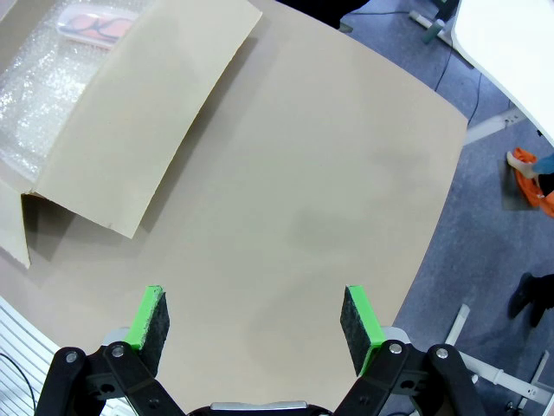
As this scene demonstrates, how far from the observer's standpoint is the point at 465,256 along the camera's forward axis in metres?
1.339

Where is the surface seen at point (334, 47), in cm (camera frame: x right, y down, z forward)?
(8.4, -24.6, 41.3)

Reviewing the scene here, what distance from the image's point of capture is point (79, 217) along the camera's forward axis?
0.351 m

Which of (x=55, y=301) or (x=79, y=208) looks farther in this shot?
(x=55, y=301)

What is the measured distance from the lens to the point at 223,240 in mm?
372

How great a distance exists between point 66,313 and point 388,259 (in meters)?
0.438

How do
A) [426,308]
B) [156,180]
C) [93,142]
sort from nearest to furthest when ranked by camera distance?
1. [93,142]
2. [156,180]
3. [426,308]

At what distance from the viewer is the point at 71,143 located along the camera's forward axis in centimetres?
27.1

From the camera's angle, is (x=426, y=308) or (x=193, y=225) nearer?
(x=193, y=225)

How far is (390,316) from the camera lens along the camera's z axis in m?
0.389

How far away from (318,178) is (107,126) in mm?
258

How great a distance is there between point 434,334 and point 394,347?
1.482 metres

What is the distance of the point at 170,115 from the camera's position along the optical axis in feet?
1.076

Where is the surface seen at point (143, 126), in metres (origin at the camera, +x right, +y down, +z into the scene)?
(-0.147, -0.095, 0.313)

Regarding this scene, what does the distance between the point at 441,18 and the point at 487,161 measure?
911mm

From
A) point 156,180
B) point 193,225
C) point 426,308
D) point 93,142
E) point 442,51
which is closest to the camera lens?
point 93,142

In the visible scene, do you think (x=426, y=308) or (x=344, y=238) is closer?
(x=344, y=238)

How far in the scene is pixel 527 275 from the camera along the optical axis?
139.2cm

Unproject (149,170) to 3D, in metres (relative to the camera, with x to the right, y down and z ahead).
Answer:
(-0.142, -0.049, 0.326)

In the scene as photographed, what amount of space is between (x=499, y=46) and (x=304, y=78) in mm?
486

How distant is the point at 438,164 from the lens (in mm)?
419

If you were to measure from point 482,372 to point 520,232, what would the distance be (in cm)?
84.0

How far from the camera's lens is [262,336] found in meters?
0.368
